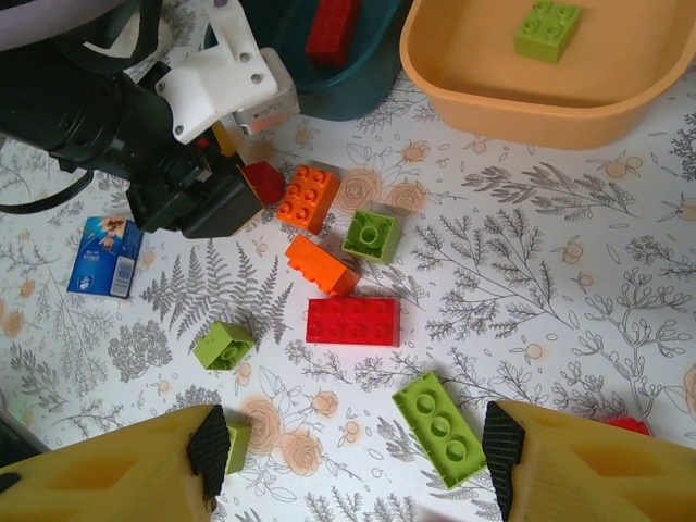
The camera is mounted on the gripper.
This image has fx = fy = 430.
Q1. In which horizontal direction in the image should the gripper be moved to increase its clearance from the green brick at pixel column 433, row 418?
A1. left

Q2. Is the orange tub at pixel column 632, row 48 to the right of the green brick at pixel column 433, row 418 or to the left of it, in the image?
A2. right

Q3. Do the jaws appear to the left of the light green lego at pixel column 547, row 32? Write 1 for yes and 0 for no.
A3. 1

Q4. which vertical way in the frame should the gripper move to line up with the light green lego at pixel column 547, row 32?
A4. up

